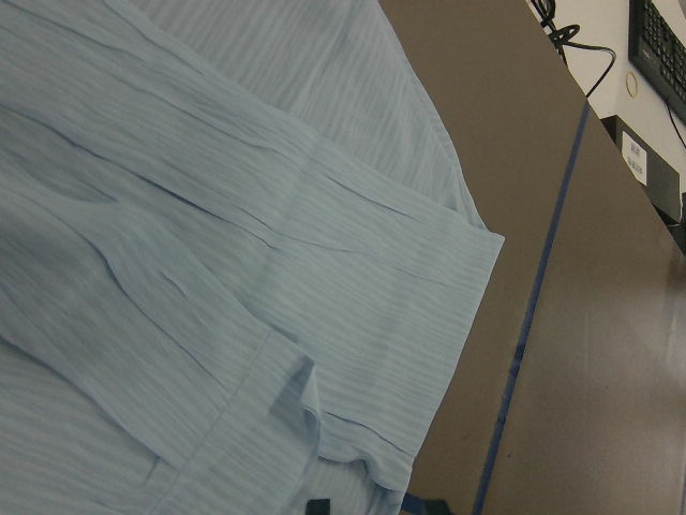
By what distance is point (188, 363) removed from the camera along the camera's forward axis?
0.210m

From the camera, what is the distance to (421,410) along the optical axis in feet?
0.940

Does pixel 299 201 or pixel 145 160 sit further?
pixel 299 201

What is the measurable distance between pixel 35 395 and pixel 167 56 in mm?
147

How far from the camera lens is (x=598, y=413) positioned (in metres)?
0.457

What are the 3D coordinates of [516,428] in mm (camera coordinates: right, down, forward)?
(129, 125, 372)

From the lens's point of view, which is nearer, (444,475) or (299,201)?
(299,201)

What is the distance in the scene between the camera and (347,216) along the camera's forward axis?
0.277 meters

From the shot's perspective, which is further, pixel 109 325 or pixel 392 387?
pixel 392 387

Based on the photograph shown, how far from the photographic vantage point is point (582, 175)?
0.468 metres

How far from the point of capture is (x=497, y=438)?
357 millimetres

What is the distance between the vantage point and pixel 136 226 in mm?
202

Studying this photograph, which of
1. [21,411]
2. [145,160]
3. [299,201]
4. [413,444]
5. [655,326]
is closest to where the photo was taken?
[21,411]

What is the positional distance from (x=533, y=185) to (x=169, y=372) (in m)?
0.325

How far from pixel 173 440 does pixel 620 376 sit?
0.450 m

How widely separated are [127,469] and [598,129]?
501 millimetres

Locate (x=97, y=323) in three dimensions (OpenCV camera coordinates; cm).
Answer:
(-9.4, 2.4, 18.9)

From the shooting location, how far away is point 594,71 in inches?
29.11

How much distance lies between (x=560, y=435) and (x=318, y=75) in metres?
0.341

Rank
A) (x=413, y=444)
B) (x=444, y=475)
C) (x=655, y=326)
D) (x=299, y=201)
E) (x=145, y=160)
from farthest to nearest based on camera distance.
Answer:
(x=655, y=326) > (x=444, y=475) > (x=413, y=444) > (x=299, y=201) > (x=145, y=160)

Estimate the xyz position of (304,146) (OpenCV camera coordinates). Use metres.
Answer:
(-0.020, -0.060, 0.261)

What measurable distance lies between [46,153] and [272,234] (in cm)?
10.0

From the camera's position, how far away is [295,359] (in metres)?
0.244
